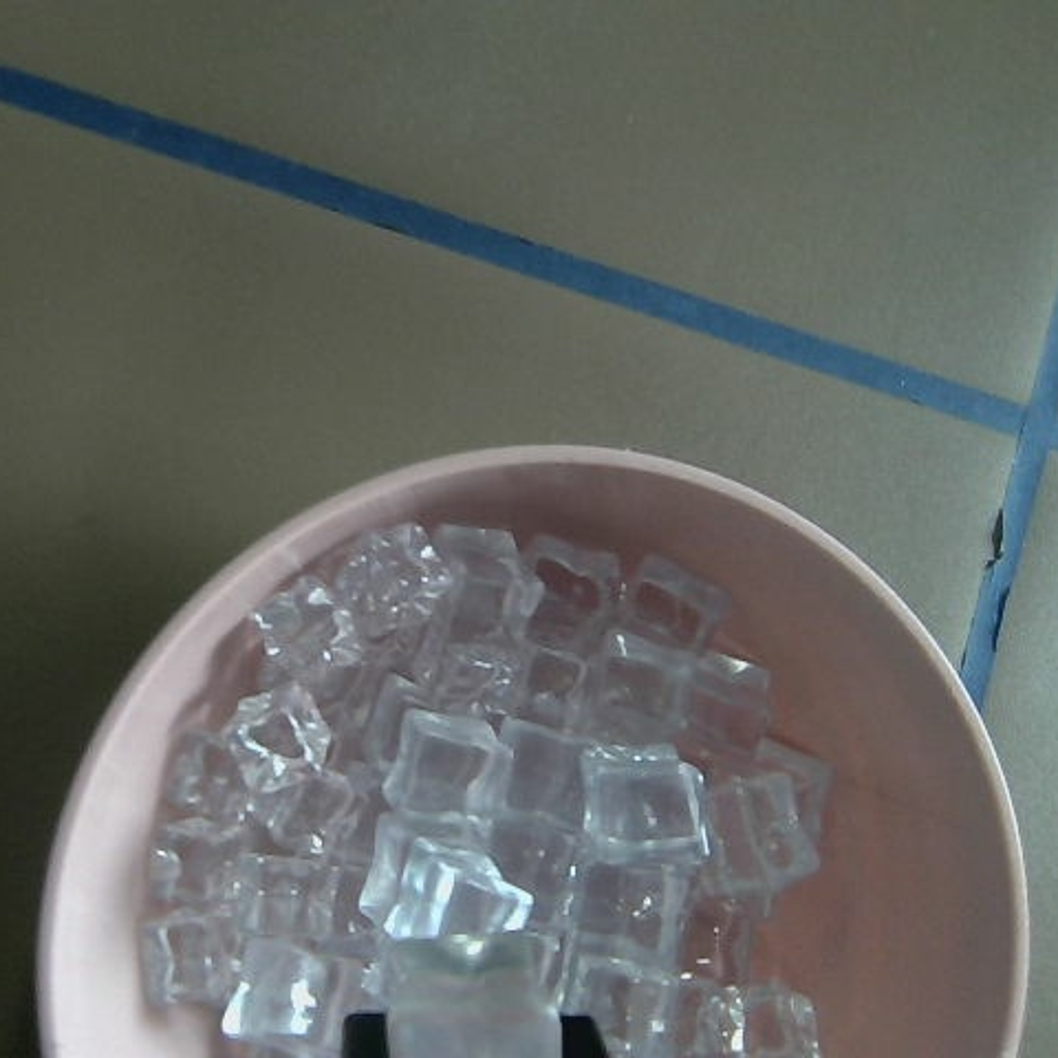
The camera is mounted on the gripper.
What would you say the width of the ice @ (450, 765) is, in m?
0.027
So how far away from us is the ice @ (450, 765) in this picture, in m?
0.241
